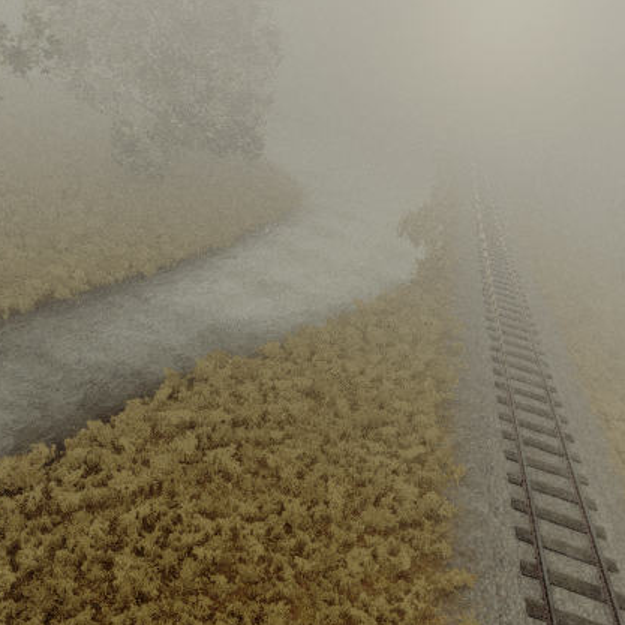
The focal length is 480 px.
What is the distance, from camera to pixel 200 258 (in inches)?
936

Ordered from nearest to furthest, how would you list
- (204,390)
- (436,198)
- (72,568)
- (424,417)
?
1. (72,568)
2. (204,390)
3. (424,417)
4. (436,198)

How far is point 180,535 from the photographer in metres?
10.1

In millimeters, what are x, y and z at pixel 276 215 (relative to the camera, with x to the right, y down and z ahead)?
(-2314, -6292, 32045)

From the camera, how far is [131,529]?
33.1ft

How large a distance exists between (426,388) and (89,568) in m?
11.9

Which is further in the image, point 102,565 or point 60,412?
point 60,412

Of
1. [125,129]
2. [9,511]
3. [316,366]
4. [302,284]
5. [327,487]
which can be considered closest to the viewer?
[9,511]

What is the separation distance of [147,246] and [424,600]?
19006 mm

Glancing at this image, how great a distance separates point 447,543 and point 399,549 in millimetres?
1220

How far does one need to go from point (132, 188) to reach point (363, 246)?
14.2 meters

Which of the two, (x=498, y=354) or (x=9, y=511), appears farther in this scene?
(x=498, y=354)

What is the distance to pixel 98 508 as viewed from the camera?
420 inches

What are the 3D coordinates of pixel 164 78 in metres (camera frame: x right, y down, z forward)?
(-8.03, -12.62, 27.27)

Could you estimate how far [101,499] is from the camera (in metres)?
10.7

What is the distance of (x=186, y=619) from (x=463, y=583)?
590 cm

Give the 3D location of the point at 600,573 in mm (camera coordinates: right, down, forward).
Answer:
(6843, 6207, 10803)

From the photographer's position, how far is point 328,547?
1056 centimetres

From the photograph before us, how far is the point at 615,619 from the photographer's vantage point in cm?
979

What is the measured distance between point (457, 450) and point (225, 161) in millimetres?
33096

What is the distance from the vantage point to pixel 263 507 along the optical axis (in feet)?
38.0

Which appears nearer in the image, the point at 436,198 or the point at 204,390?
the point at 204,390
